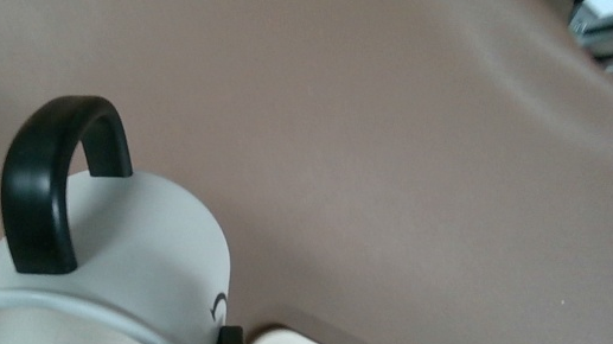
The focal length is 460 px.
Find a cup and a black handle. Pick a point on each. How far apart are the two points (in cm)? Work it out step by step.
Cup: pixel (144, 225), depth ≈ 14.4 cm
Black handle: pixel (39, 157), depth ≈ 10.8 cm
Gap across the image ≈ 2.5 cm
Depth gap = 14.4 − 10.8 = 3.6 cm
Total distance = √(gap across the image² + depth gap²) = √(2.5² + 3.6²) = 4.4 cm
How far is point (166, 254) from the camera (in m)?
0.14
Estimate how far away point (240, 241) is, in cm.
43.8
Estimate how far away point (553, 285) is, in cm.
52.1
